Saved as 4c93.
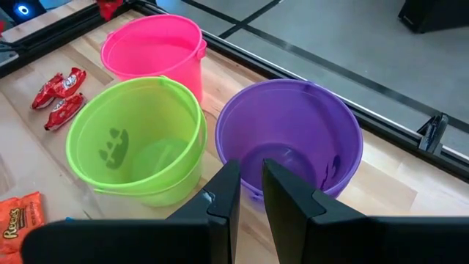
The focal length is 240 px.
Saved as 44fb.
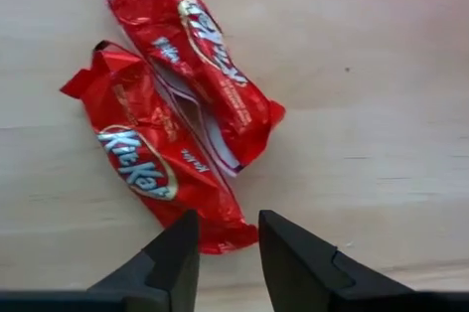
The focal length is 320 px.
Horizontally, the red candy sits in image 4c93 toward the left.
